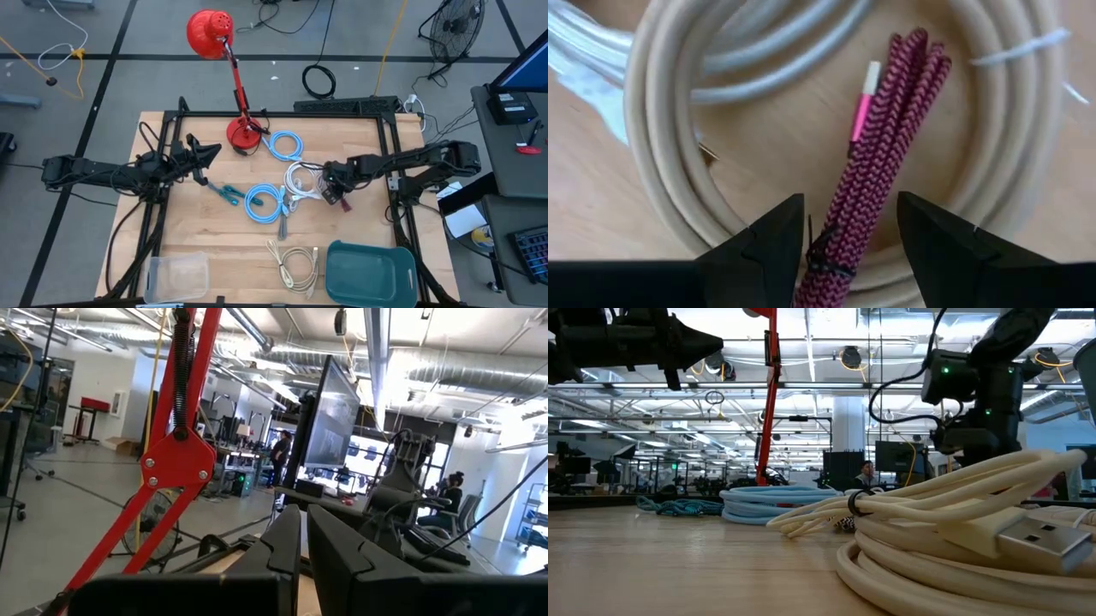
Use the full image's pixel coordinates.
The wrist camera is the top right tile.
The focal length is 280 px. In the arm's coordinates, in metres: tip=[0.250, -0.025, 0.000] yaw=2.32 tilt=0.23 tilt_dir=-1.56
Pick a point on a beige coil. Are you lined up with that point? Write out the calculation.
Beige coil: pixel (659, 162)
Spot straight below the gripper: (849, 202)
Error right in the picture ≈ -0.064 m
Error up in the picture ≈ 0.018 m
Picture right, in the arm's axes = (cos(yaw), sin(yaw)) = (cos(2.32), sin(2.32)) = (-0.681, 0.732)
Picture up, in the arm's axes = (-sin(yaw), cos(yaw)) = (-0.732, -0.681)
Move = error right * picture right + error up * picture up = -0.064 * (-0.681, 0.732) + 0.018 * (-0.732, -0.681) = (0.030, -0.059) m
Goal = tip + move = (0.250, -0.025) + (0.030, -0.059) = (0.280, -0.084) m
Length of the move = sqrt(0.030^2 + (-0.059)^2) = 0.066 m
Lined up (within 0.02 m)? 0.066 >= 0.02, so no
